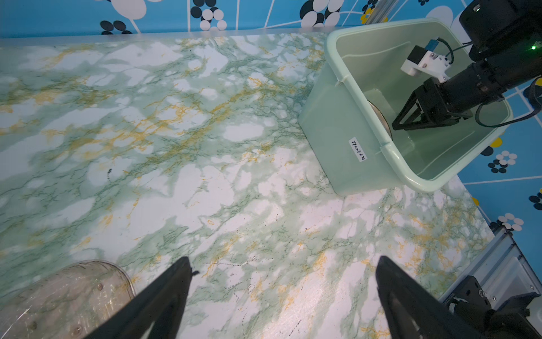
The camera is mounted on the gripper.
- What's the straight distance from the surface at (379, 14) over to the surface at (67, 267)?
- Roughly 0.950 metres in a straight line.
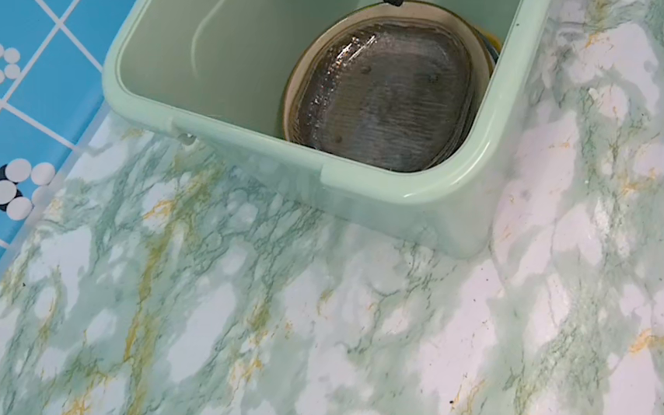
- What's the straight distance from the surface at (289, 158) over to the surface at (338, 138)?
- Roughly 0.164 metres in a straight line.
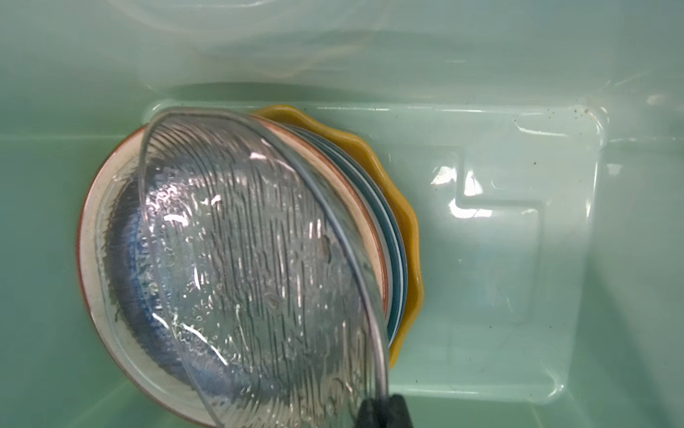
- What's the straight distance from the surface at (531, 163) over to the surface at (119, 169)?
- Roughly 0.241 metres in a straight line.
